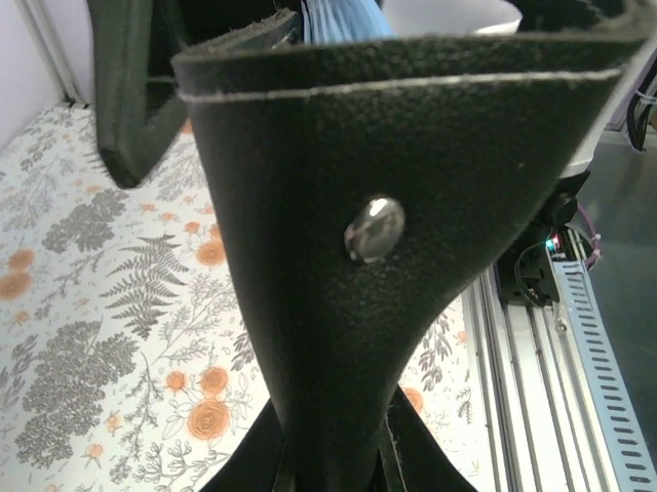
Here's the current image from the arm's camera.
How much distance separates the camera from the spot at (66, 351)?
I'd estimate 48.0 centimeters.

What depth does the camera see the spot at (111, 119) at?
It's 9.7 centimeters away.

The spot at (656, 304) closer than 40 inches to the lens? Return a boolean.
True

